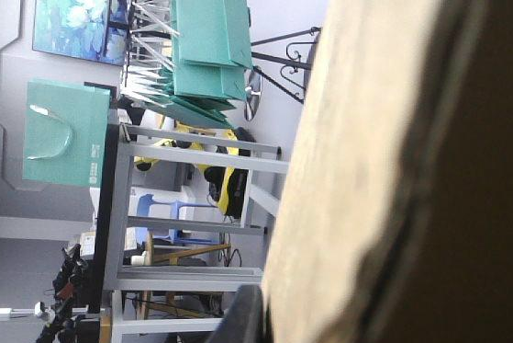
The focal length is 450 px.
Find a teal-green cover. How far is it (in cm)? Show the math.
Location: (76, 106)
Opposite edges: (58, 183), (69, 84)
Span in the image = √((69 - 58)² + (183 - 84)²) = 100 px
Physical span ≈ 49.6 cm
Distance from the camera = focal length · physical span / span in the image = 450 · 49.6 / 100 = 223.2 cm
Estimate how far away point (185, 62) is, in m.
2.263
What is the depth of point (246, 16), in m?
2.437
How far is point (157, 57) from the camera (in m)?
2.395
